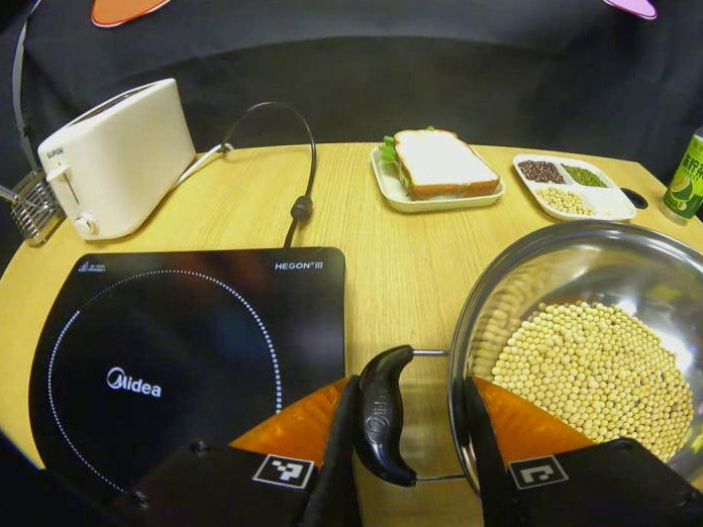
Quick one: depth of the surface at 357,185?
~37.9 centimetres

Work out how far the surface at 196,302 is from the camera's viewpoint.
~20.5 centimetres

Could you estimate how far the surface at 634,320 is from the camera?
~18.3 centimetres

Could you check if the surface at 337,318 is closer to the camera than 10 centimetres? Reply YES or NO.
NO

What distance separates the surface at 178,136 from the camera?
~38.5 centimetres

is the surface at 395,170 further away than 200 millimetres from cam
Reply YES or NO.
YES

